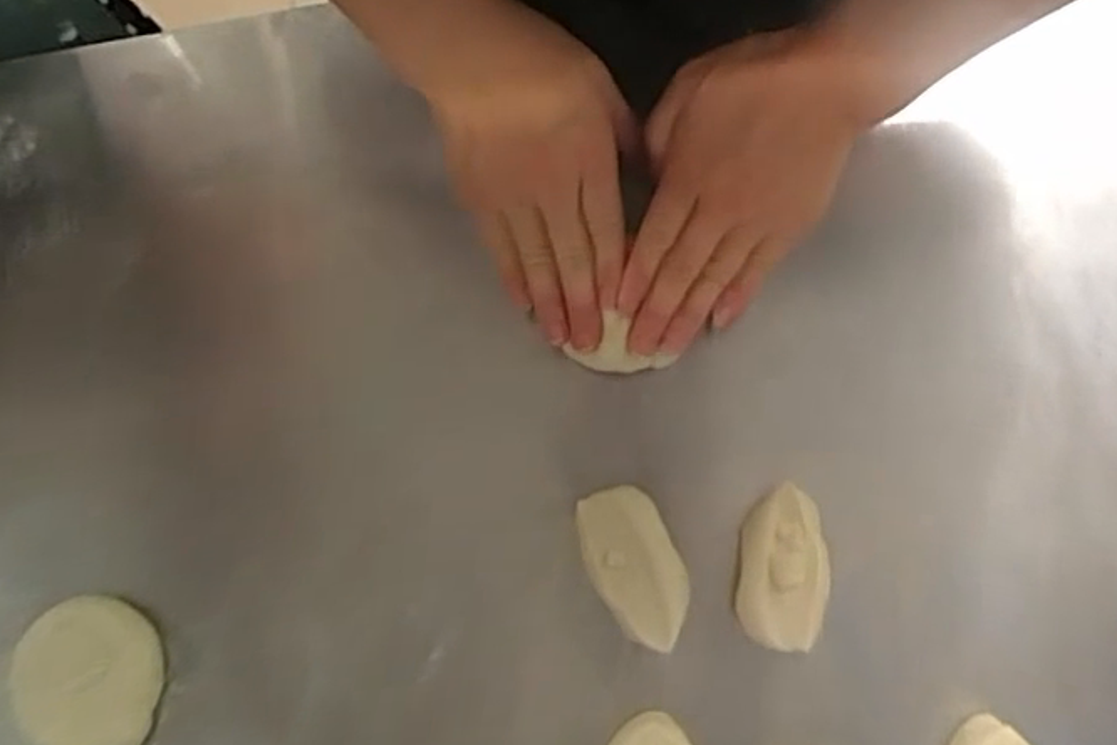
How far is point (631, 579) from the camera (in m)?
0.440
